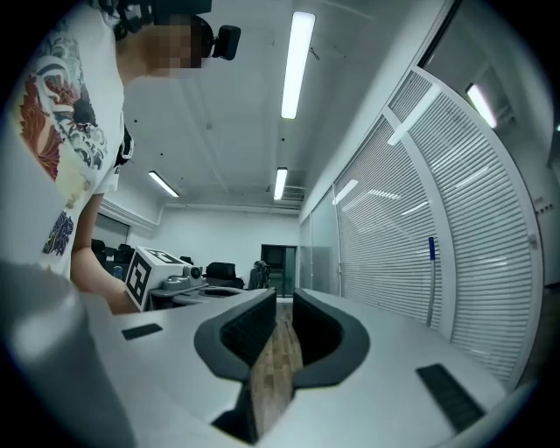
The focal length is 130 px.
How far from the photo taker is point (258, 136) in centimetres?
264.6

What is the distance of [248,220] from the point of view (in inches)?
183.23

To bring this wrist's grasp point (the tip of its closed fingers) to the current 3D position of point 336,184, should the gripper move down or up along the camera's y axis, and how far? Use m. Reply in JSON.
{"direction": "up", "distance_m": 0.689}

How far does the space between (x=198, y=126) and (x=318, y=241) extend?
11.388ft

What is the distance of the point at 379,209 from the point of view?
1.055 metres

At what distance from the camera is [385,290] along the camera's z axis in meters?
0.859

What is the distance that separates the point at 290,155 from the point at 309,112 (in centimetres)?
123.1

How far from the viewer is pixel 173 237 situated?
159.80 inches

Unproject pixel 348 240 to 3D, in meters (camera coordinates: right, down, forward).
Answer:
(0.839, 0.205, 1.559)

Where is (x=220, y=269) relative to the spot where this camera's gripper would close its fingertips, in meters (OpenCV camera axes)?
(-0.732, 0.493, 1.368)

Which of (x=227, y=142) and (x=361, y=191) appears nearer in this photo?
(x=361, y=191)

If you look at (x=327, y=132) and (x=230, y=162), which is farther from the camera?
(x=230, y=162)

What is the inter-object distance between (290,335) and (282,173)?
308.4cm

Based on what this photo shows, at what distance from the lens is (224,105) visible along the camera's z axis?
6.105ft

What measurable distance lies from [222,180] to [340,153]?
3.565m

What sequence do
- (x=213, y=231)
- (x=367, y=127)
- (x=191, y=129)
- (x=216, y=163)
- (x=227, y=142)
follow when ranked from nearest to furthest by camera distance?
(x=367, y=127), (x=191, y=129), (x=227, y=142), (x=216, y=163), (x=213, y=231)

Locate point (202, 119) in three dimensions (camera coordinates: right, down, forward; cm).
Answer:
(-159.1, -209.6, 200.5)

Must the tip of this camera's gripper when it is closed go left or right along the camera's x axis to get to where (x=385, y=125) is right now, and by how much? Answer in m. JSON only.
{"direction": "right", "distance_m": 0.955}

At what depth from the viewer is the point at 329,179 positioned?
2186 millimetres

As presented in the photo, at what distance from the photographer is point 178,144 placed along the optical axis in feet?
8.075

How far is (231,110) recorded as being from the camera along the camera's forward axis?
6.530 ft

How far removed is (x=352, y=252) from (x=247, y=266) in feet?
11.921

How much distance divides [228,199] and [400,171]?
188.92 inches

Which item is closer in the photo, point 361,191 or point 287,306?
point 361,191

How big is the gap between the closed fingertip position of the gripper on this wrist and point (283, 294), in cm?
502.8

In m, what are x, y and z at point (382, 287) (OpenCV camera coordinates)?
(0.853, 0.538, 0.898)

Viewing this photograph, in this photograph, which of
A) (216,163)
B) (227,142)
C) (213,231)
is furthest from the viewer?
(213,231)
